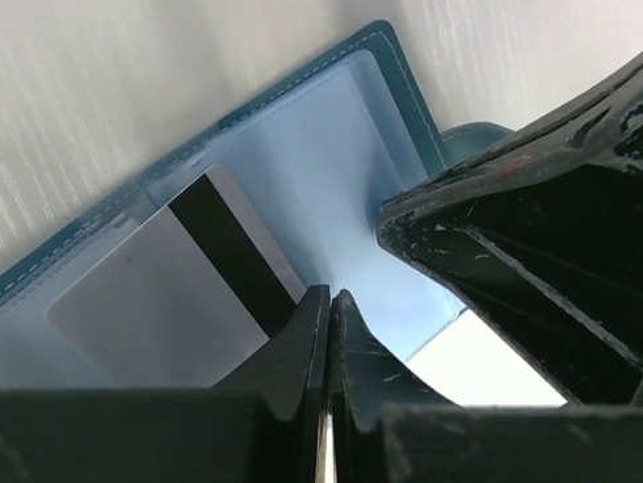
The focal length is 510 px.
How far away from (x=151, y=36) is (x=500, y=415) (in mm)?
119

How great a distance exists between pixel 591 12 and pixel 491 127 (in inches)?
2.38

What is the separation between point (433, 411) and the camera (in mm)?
33

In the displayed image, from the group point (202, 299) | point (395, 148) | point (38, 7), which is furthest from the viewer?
point (395, 148)

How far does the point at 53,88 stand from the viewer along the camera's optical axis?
11.5cm

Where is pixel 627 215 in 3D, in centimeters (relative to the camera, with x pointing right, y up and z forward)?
(5.5, 0.5, 9.2)

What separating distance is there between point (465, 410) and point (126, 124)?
4.49 inches

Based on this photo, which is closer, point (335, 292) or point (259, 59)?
point (259, 59)

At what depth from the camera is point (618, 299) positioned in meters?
0.10

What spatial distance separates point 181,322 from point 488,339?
12.3 centimetres

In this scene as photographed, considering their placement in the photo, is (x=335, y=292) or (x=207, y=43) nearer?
(x=207, y=43)

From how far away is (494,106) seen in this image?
0.564 ft

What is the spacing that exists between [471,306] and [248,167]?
0.225ft

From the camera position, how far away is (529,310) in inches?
4.82

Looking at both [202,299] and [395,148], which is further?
[395,148]

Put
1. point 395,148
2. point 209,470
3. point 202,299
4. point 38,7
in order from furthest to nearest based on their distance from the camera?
point 395,148 → point 202,299 → point 38,7 → point 209,470

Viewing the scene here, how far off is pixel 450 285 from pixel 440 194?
0.03 metres

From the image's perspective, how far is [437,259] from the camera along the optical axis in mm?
138

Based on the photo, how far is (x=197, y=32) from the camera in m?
0.13

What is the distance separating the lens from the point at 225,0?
127 millimetres

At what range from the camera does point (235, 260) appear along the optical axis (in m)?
0.14

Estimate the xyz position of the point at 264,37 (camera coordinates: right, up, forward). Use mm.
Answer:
(-15, 53, 133)

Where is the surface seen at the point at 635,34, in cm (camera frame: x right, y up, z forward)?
(12.1, 7.9, 19.3)
